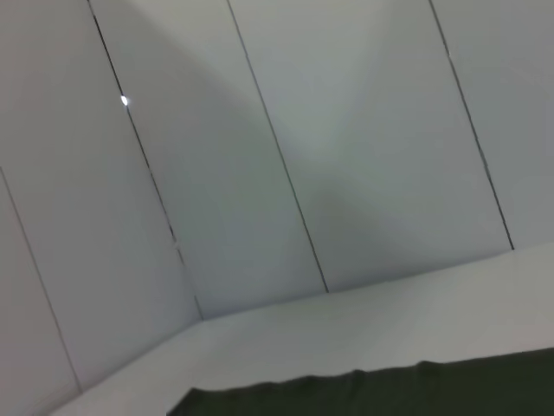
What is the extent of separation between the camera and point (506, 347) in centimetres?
58.5

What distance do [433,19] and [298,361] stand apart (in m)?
0.648

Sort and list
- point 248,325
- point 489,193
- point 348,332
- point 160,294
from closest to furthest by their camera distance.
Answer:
point 348,332 → point 489,193 → point 248,325 → point 160,294

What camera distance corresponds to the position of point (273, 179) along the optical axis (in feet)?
3.904

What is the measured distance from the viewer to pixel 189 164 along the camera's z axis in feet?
4.295

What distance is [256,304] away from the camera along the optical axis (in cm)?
128.5

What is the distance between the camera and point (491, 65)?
36.51 inches

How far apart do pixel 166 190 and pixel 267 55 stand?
451mm

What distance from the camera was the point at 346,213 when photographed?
3.653ft

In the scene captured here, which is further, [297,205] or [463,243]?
[297,205]

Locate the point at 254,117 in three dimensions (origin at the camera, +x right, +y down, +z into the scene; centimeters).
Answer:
(-6.3, -21.0, 118.6)

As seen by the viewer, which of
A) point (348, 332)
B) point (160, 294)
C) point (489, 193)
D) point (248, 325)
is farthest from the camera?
point (160, 294)

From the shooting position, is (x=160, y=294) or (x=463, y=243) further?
(x=160, y=294)

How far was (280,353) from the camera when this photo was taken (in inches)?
33.79

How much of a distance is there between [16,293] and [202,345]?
0.373 m

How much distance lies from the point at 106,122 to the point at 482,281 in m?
0.944

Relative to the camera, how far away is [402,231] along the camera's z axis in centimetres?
106.0

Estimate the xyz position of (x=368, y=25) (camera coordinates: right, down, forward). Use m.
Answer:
(0.166, -0.356, 1.017)

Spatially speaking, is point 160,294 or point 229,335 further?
point 160,294

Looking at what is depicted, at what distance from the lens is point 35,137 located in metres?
1.136

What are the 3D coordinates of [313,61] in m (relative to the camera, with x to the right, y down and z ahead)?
(0.066, -0.307, 1.087)

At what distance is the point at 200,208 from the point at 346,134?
1.446 ft

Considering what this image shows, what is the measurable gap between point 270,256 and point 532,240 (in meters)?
0.557
